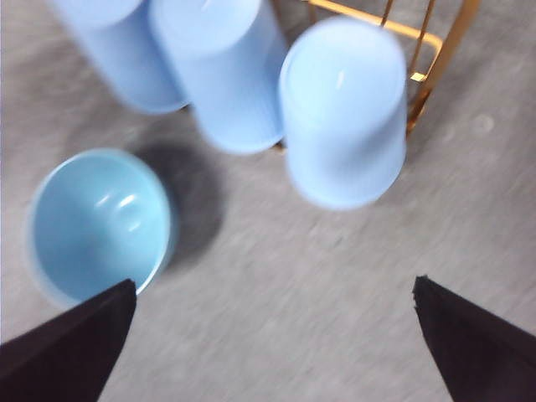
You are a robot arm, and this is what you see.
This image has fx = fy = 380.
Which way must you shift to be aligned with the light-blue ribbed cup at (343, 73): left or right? right
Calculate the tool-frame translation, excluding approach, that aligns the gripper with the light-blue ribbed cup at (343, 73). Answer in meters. 0.030 m to the right, 0.064 m up
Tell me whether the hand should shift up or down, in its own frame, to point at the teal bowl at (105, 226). down
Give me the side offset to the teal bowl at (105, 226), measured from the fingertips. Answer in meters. 0.150 m to the left
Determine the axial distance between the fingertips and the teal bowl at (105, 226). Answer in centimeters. 19.9 cm
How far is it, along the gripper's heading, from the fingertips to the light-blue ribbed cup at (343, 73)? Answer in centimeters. 7.1 cm
